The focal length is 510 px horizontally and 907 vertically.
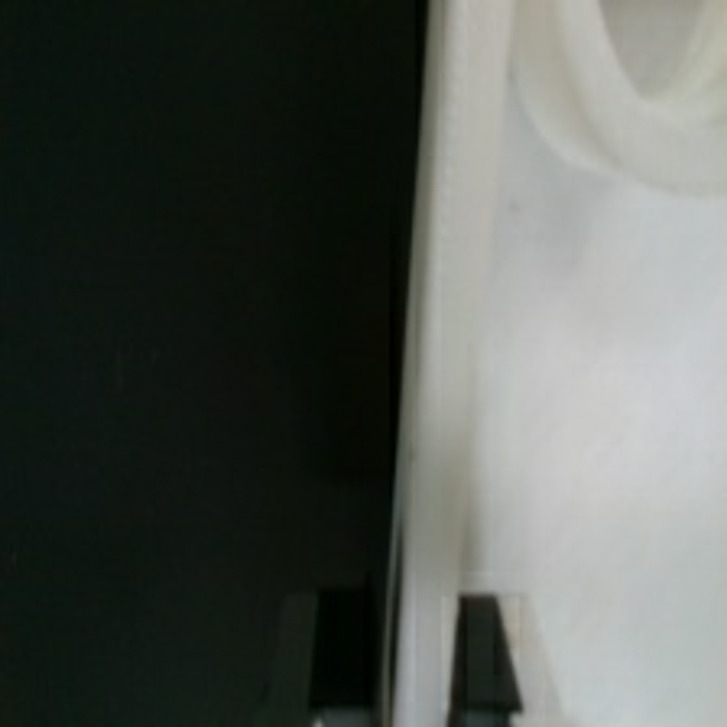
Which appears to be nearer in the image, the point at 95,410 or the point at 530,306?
the point at 530,306

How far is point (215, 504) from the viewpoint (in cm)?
10.8

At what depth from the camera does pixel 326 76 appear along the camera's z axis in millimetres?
95

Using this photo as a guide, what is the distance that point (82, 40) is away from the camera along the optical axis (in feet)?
0.313

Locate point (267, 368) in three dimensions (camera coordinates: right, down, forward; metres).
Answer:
(-0.020, 0.001, 0.103)

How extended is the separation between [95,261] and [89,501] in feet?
0.096

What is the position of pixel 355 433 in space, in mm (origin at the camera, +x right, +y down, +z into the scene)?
(-3, 9, 104)

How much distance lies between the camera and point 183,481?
0.352ft

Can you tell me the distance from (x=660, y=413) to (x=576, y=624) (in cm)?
2.5

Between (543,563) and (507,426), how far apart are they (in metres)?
0.016

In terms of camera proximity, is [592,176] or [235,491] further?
[235,491]

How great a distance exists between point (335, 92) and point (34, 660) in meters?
0.096

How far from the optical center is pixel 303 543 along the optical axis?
10.8cm

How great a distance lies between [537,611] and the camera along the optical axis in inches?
3.63

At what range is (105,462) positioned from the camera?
0.352 ft

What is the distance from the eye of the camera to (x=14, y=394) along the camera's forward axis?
0.347 feet

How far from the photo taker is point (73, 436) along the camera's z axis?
0.350 feet

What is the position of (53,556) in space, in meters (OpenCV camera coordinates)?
(-0.068, 0.024, 0.111)

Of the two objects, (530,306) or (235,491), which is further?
(235,491)
